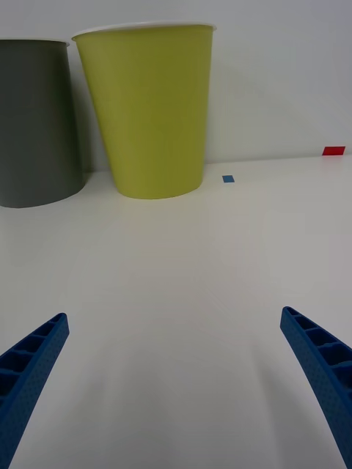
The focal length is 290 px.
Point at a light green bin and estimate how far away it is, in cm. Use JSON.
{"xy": [150, 111], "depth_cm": 39.1}
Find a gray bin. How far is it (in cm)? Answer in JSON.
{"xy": [33, 124], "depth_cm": 41.9}
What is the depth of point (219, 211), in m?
0.409
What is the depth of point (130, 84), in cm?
37.3
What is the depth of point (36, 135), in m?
0.428
